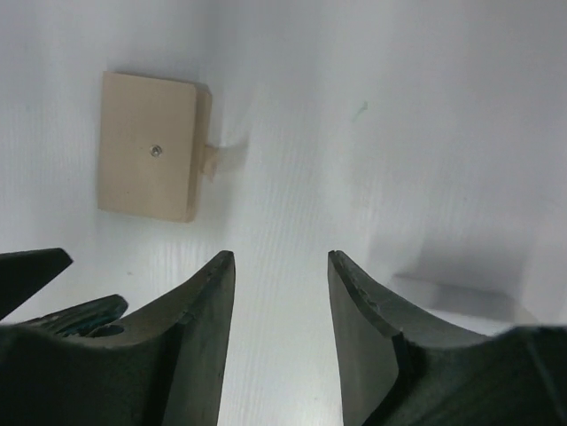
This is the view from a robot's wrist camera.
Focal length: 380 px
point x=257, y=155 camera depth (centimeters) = 30
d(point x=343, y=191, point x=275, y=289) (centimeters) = 10
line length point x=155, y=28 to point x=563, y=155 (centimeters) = 32
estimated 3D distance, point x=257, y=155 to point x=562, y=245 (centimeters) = 25
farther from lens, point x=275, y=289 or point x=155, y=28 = point x=275, y=289
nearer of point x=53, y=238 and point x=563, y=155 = point x=563, y=155
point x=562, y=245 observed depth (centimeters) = 30
